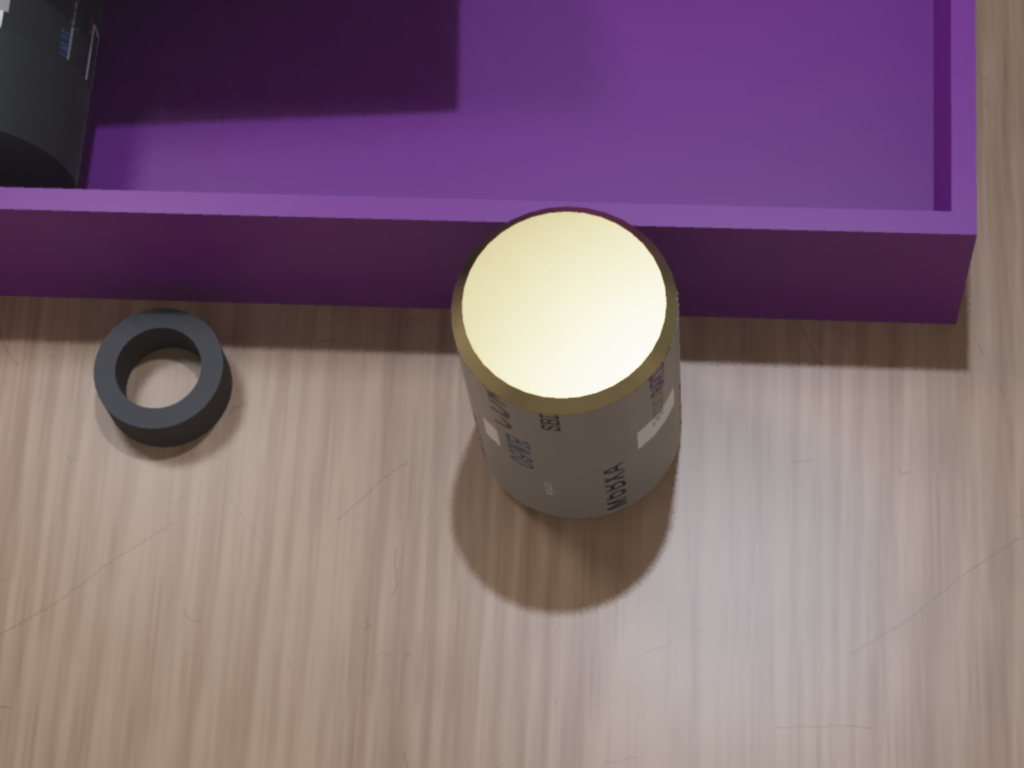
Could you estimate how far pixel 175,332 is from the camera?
~0.893 m.
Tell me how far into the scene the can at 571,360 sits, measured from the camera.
~0.775 m.
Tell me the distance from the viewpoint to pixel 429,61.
~0.945 m.
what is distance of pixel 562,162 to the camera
~0.923 m.
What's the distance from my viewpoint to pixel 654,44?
~0.940 m.
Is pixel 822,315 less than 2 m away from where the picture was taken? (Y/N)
Y.
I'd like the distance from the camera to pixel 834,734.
~0.834 m.
